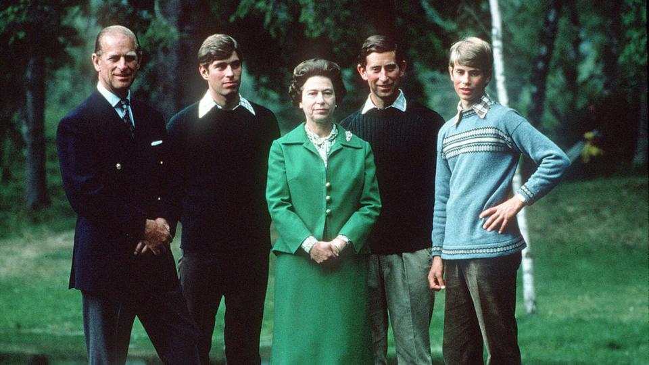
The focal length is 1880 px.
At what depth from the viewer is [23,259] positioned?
35.1 meters

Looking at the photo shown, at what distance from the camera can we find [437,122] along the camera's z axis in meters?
11.8

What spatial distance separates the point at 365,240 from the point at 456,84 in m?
1.05

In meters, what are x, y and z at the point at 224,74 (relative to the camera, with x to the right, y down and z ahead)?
(-0.62, -0.67, 11.68)

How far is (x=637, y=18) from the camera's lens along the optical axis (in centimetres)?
3844

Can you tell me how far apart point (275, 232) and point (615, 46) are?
13789 mm

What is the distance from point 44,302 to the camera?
26.2m

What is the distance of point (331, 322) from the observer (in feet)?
34.9

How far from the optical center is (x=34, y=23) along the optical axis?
27.5 meters

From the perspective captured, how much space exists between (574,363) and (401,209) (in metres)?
7.66

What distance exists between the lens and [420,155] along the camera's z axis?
11516 mm

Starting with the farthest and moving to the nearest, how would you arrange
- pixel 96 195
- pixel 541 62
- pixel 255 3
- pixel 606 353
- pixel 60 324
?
pixel 541 62, pixel 255 3, pixel 60 324, pixel 606 353, pixel 96 195

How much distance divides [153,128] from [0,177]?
124 ft

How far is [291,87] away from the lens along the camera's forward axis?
36.1 feet

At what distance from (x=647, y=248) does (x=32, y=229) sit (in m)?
14.8

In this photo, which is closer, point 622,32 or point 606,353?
point 606,353

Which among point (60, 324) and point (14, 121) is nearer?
point (60, 324)

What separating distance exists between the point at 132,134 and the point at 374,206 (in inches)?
56.9

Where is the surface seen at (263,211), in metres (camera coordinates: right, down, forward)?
(-0.39, 0.19, 11.98)

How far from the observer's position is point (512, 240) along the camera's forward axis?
398 inches

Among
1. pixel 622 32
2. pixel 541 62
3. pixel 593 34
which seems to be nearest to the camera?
pixel 541 62

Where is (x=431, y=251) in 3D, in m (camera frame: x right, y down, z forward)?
(0.65, 0.42, 11.43)

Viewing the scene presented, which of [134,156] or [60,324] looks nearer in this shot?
[134,156]
